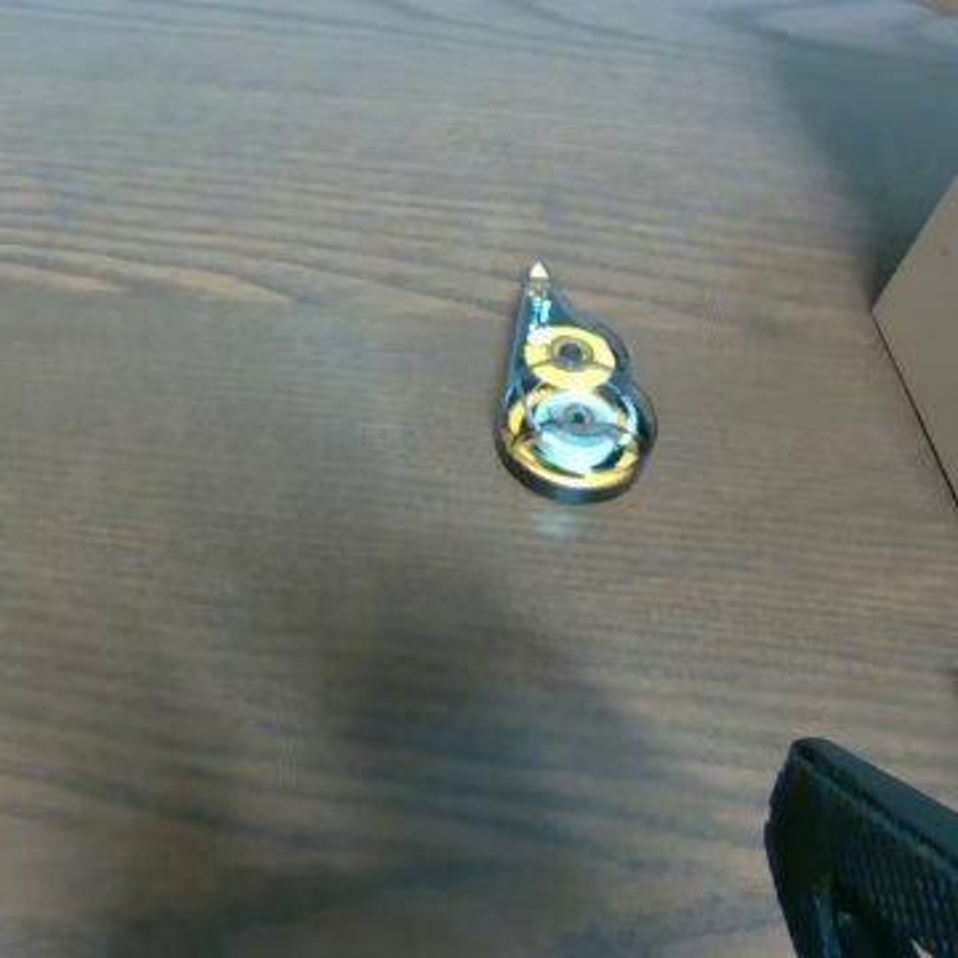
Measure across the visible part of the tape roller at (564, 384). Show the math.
Real span: about 4.4 cm
Opposite edges: (506, 373), (648, 401)
Apparent span = sqrt((648 - 506)^2 + (401 - 373)^2) = 145 px
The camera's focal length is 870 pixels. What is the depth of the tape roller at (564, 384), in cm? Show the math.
Distance from the camera = focal length * real span / apparent span = 870 * 4.4 / 145 = 26.4 cm
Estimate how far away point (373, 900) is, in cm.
18.9
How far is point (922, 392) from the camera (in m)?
0.277
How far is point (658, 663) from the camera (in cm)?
22.5
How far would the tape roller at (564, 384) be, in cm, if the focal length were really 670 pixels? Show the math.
Distance from the camera = focal length * real span / apparent span = 670 * 4.4 / 145 = 20.3 cm
